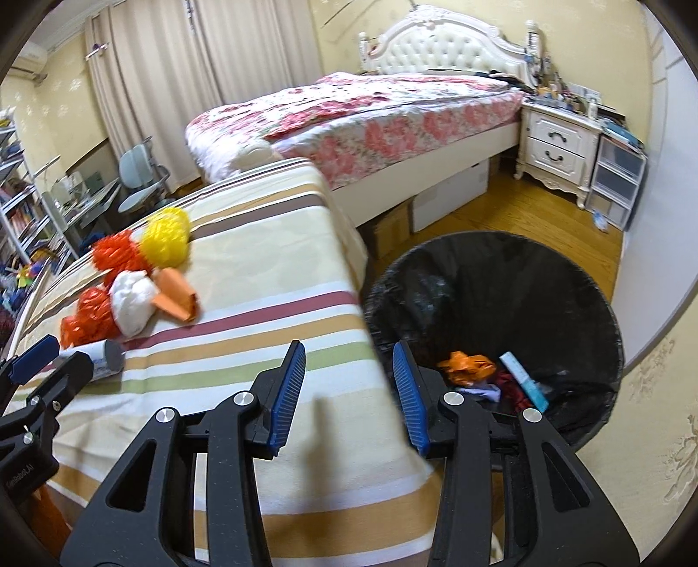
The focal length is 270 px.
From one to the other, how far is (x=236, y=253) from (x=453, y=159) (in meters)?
1.094

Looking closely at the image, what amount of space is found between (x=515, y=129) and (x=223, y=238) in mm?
1750

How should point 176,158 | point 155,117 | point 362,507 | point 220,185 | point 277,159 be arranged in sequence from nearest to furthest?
1. point 362,507
2. point 220,185
3. point 277,159
4. point 155,117
5. point 176,158

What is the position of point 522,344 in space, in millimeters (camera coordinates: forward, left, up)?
(282, -217, -80)

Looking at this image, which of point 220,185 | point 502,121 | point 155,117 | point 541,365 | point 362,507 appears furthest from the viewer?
point 155,117

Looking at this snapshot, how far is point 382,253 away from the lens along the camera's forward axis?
3.648ft

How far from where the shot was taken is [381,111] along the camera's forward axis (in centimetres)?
72.7

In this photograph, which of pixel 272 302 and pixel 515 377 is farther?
pixel 515 377

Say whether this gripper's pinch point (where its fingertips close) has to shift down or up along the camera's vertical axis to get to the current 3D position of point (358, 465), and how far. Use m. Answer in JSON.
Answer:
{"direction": "down", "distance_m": 0.046}

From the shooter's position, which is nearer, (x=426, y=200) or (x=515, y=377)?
(x=515, y=377)

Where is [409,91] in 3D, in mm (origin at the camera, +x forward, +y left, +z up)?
(859, -236, 758)

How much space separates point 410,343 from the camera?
0.265 meters

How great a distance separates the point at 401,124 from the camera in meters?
0.768

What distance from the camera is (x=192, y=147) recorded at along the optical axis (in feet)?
3.769

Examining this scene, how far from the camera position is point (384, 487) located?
3.63 inches

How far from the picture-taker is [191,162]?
2261mm

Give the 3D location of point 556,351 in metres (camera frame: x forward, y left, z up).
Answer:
(0.245, -0.247, -0.084)

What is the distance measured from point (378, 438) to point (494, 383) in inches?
9.95

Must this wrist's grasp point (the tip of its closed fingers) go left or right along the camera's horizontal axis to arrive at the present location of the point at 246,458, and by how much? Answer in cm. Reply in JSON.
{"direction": "left", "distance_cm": 2.7}

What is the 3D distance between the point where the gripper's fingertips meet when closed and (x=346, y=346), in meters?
0.020

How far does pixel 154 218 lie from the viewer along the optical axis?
225 millimetres

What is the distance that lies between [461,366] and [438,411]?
0.241m

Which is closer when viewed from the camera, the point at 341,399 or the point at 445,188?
the point at 341,399

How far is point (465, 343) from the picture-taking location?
306 millimetres

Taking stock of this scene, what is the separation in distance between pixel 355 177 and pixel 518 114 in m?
1.273

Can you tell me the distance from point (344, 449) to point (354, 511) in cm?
3.2

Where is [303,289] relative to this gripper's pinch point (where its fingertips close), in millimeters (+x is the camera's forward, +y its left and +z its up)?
(55, 33, 31)
